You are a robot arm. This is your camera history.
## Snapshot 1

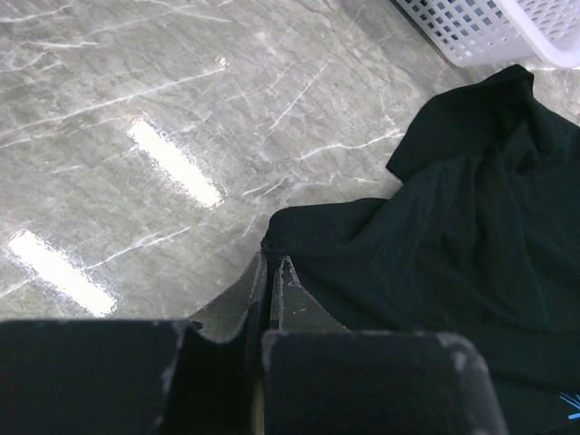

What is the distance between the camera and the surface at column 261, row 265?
12.7 cm
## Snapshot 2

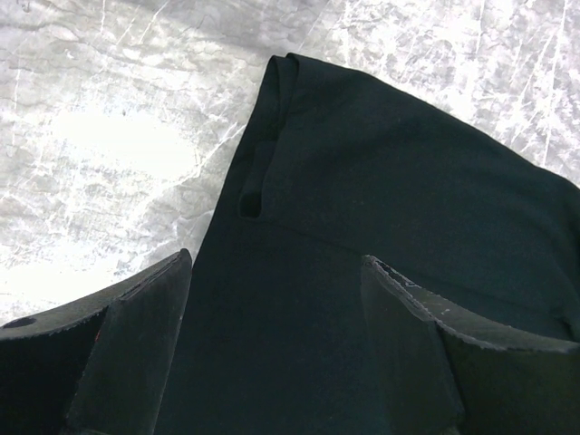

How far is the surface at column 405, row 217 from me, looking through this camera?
30.2 cm
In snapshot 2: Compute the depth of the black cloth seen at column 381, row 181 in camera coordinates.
29.1 cm
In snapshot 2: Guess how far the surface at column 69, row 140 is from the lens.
22.5 cm
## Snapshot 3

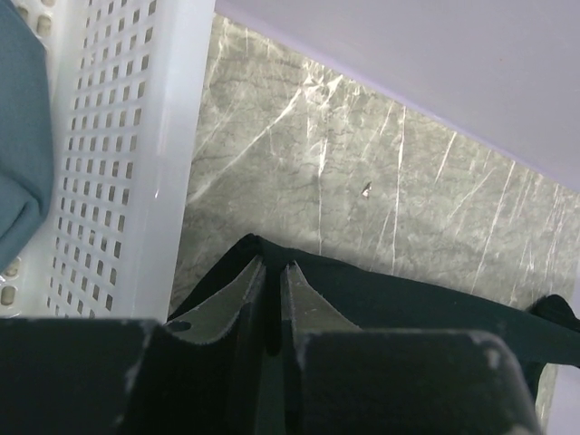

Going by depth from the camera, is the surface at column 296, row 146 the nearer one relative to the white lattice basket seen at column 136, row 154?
no
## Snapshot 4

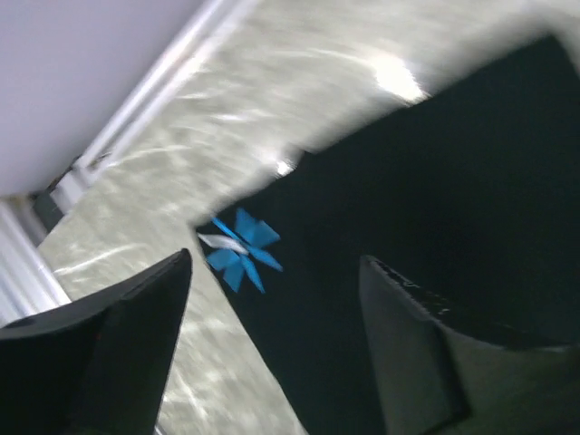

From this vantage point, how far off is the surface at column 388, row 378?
10.8 cm
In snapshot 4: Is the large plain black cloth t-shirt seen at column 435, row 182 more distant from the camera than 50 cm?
no
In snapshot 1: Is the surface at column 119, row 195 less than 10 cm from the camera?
no
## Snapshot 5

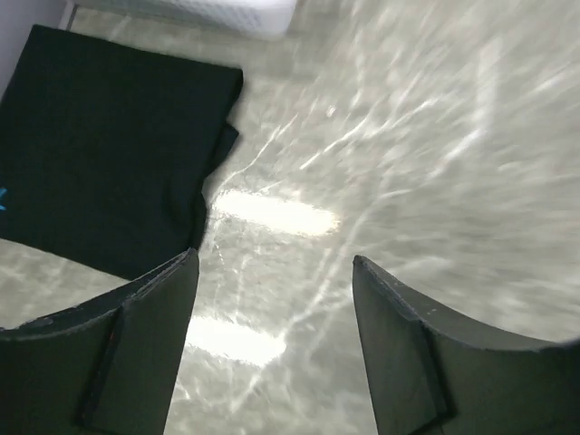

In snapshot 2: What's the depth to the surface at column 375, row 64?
28.7 cm
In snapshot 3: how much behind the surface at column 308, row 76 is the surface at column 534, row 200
25.2 cm
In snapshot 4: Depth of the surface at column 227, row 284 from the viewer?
27.1 cm
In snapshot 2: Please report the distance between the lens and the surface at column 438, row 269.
31.7 cm
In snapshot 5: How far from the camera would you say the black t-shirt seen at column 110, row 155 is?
35.8 cm
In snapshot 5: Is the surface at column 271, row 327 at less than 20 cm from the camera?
no
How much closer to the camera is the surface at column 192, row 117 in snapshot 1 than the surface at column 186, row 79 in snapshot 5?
8.6 cm
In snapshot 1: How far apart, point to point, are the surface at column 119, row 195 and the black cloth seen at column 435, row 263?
26.5 cm
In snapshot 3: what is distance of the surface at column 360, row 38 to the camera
26.2 cm
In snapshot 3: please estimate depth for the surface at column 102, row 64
16.1 cm
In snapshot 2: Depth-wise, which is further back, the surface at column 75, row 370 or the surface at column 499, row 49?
the surface at column 499, row 49
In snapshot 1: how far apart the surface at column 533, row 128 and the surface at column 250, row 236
29.5 cm
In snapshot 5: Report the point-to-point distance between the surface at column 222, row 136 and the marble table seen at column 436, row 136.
21.2 cm
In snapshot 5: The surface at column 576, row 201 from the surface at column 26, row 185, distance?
54.1 cm
